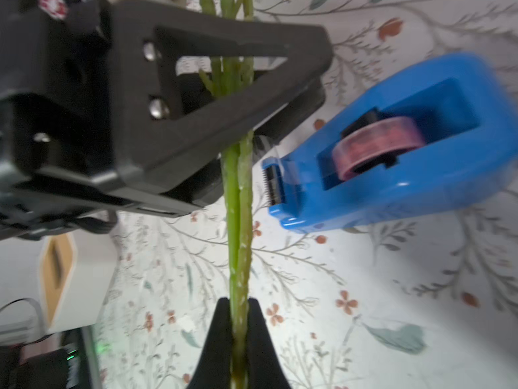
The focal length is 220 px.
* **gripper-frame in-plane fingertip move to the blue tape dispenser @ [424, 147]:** 7.6cm right and 6.0cm up
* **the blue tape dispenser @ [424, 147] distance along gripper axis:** 2.8cm
